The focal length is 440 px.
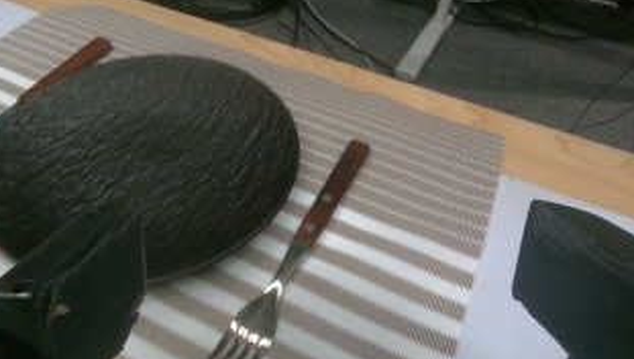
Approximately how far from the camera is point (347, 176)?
0.31 metres

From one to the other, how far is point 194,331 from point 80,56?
27.3cm

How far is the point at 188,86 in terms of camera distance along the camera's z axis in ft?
1.14

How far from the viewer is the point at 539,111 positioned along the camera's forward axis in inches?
54.62

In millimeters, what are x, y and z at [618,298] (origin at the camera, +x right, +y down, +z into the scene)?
(46, 18, 70)

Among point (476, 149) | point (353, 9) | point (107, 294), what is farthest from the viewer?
point (353, 9)

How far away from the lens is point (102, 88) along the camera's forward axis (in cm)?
33.7

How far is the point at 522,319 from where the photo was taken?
259mm

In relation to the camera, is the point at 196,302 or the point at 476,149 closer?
the point at 196,302

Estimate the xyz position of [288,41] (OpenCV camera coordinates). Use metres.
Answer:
(-0.101, -0.470, 1.535)

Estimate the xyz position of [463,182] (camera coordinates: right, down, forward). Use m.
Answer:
(0.104, 0.003, 0.326)

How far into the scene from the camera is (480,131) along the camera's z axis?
1.276 ft

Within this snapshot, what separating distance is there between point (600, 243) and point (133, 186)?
0.889 ft

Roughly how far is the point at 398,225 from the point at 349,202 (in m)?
0.04

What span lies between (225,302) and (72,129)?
0.18 m

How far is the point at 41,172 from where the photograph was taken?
0.28m

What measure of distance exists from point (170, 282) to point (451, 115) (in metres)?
0.28

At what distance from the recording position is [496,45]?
1606 mm

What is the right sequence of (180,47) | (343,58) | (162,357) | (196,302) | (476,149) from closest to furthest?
(162,357) < (196,302) < (476,149) < (180,47) < (343,58)

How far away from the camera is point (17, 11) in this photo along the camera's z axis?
428mm

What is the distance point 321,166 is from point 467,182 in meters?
0.11

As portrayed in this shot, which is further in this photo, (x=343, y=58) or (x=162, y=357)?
(x=343, y=58)
